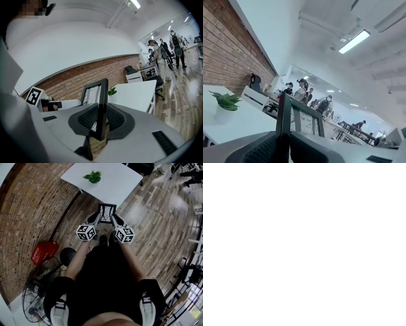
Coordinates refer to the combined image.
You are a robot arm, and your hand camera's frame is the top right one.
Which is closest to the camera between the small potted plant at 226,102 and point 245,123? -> the small potted plant at 226,102
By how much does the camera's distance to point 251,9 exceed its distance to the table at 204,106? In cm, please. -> approx. 26 centimeters
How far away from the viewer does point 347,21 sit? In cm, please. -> approx. 202 centimeters
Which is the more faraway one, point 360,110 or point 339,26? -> point 360,110
